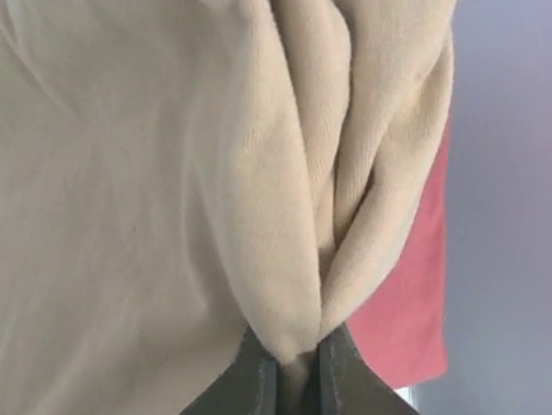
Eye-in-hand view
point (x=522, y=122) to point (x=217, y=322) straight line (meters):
0.33
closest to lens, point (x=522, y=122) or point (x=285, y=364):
point (x=285, y=364)
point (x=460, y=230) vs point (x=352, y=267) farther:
point (x=460, y=230)
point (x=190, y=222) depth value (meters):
0.16
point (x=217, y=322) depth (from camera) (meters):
0.15
